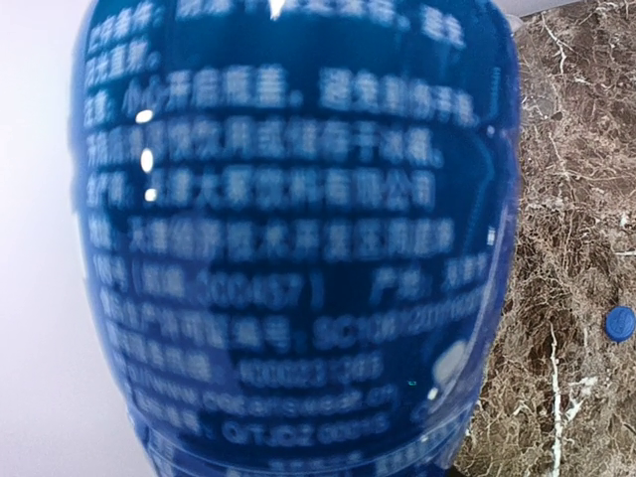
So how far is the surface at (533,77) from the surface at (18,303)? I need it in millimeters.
~836mm
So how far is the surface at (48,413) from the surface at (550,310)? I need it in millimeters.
~680mm
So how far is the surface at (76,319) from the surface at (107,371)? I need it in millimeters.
~97mm
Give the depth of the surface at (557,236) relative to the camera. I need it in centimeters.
Approximately 29.4cm.
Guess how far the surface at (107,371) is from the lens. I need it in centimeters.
Maybe 44.8cm.
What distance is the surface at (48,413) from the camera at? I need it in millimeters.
374mm, roughly.
